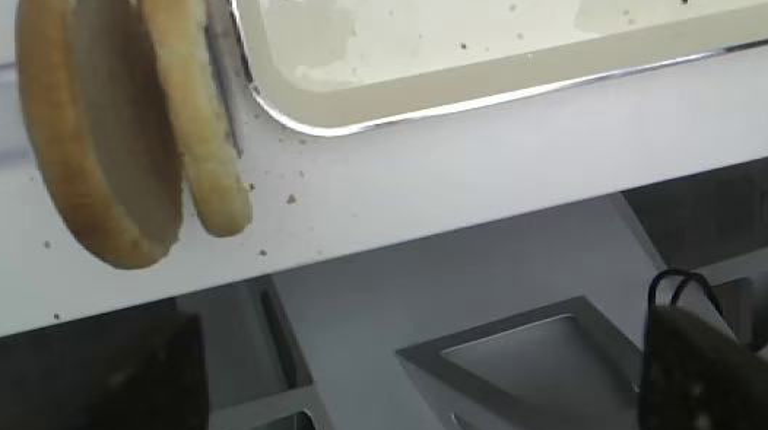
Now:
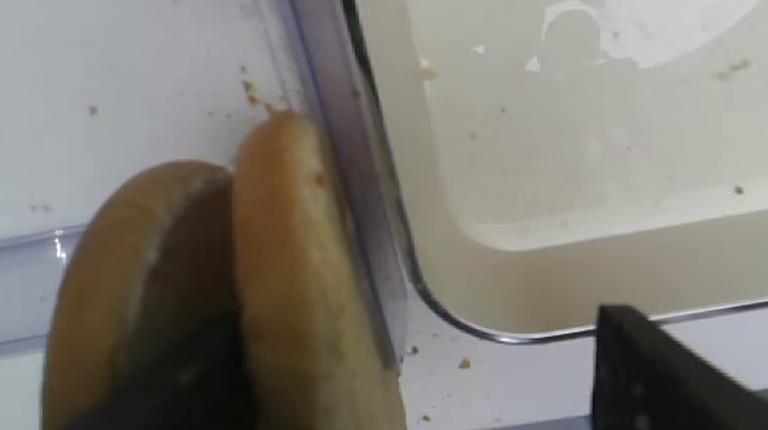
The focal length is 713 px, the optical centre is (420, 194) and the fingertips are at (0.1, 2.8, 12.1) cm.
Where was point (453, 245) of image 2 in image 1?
[277, 80]
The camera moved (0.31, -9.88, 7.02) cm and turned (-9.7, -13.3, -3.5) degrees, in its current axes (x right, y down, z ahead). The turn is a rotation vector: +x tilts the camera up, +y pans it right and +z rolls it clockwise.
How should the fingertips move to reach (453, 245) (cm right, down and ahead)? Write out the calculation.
Same point in image 1: (277, 80)
Lens distortion: small
Without the rotation = (277, 80) rotated by (9.7, 13.3, 3.5) degrees = (453, -49)
Shift in y = -49 - 245 = -294 px
Pixels from centre = -49 - 194 = -243 px
Depth = (focal length * move down - pixels from centre * move ahead) / shift = (713 * (-9.88) - (-243) * 7.02) / (-294) = (-7044.44 - (-1705.86)) / (-294) = -5338.58 / (-294) = 18.2 cm
Right of the camera = (x - centre x) * depth / focal length = (453 - 420) * 18.2 / 713 = 0.8 cm
Down from the camera = (y - centre y) * depth / focal length = (245 - 194) * 18.2 / 713 = 1.3 cm
Offset = (right, down, depth) - fingertips = (0.8, 1.3, 18.2) - (0.1, 2.8, 12.1) = (0.7, -1.5, 6.1) cm
Would closing now pinch that exact spot? no
